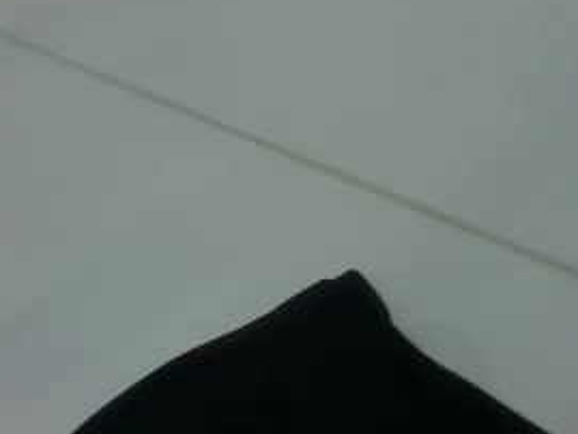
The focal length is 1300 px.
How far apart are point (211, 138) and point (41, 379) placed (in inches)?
6.76

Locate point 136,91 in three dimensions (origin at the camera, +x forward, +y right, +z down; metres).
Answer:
(0.702, -0.083, -0.068)

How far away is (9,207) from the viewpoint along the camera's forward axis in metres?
0.636

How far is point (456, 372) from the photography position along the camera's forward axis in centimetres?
47.8

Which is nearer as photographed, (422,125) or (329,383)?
(329,383)

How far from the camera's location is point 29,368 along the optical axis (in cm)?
53.2

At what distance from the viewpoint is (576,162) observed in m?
0.564

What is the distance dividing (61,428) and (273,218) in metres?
0.140

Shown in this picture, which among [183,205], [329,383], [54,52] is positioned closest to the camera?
[329,383]

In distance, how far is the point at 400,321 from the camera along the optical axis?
50.7 cm

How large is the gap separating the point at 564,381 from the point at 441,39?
10.13 inches

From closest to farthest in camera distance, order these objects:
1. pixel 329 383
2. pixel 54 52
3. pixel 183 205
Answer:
pixel 329 383 → pixel 183 205 → pixel 54 52

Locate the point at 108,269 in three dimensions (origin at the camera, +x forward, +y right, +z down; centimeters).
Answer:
(57.4, -8.0, 2.3)

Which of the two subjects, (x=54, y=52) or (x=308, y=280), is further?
(x=54, y=52)

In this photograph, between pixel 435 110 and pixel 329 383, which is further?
pixel 435 110

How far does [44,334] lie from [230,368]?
96mm

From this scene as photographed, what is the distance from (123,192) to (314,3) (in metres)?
0.183

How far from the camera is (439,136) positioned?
60.2 cm

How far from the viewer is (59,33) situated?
2.556ft

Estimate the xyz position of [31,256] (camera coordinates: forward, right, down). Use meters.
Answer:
(0.597, -0.119, 0.018)

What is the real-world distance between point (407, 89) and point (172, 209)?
133 mm

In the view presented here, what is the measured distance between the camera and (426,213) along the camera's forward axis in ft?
1.831

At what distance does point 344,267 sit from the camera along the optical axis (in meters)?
0.540
